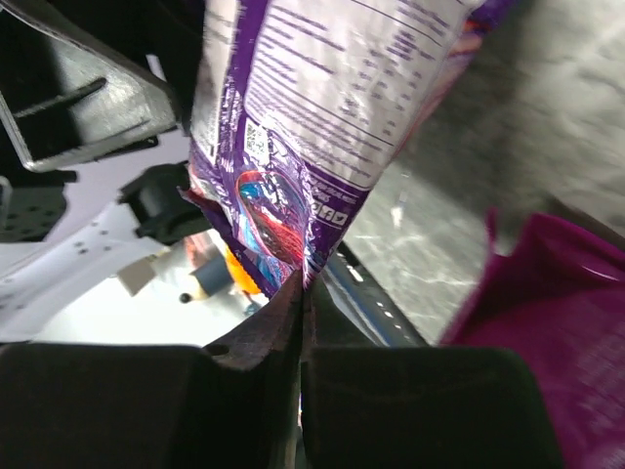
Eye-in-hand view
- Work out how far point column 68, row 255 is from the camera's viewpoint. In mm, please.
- Roughly 423 mm from the viewpoint.
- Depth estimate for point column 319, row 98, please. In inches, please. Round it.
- It's roughly 4 in from the lens.
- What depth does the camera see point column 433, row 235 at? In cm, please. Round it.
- That's 19 cm.
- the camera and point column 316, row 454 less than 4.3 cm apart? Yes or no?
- yes
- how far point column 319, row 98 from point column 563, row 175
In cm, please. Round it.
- Just about 7 cm.
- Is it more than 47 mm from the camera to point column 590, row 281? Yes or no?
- yes
